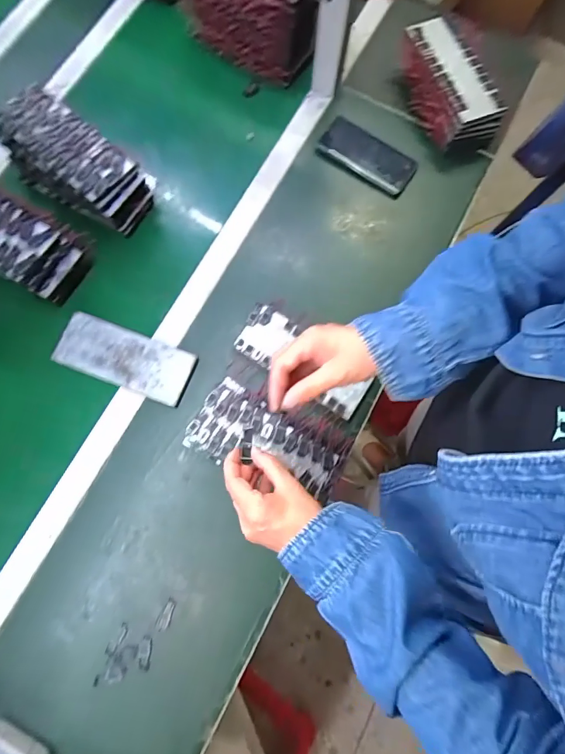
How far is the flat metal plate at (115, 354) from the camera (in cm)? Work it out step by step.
Edge pixels: (62, 333), (189, 382)
True size across the view ≈ 20.0 cm
Apparent size = √((189 - 62)² + (382 - 333)²) = 136 px
Focal length ≈ 400 px
Distance = focal length × true size / apparent size = 400 × 20.0 / 136 = 58.8 cm
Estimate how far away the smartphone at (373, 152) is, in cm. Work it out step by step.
Edge pixels: (324, 132), (409, 183)
True size across the view ≈ 16.6 cm
Apparent size = √((409 - 324)² + (183 - 132)²) = 99 px
Distance = focal length × true size / apparent size = 400 × 16.6 / 99 = 67.1 cm
